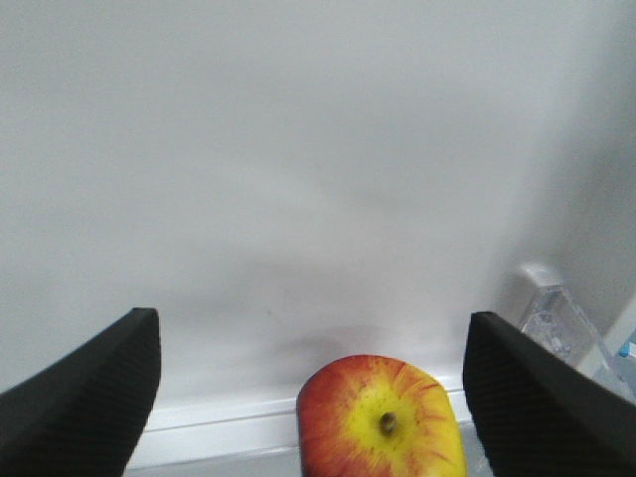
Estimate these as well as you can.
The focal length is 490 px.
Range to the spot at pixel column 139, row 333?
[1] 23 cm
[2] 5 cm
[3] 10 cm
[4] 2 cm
3
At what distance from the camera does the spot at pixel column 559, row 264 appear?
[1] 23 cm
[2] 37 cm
1
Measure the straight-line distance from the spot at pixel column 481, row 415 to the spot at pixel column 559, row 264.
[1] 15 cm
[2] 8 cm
1
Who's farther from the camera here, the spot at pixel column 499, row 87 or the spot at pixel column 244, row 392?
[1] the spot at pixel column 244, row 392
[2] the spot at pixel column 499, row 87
1
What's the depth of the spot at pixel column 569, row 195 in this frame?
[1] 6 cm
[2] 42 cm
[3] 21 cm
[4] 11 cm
3
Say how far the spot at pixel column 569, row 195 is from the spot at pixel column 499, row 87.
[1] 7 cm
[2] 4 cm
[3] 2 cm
1
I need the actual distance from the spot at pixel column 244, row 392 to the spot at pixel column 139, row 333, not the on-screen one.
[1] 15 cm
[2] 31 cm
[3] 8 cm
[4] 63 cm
1
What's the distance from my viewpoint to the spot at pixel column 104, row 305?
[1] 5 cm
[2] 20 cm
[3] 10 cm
2
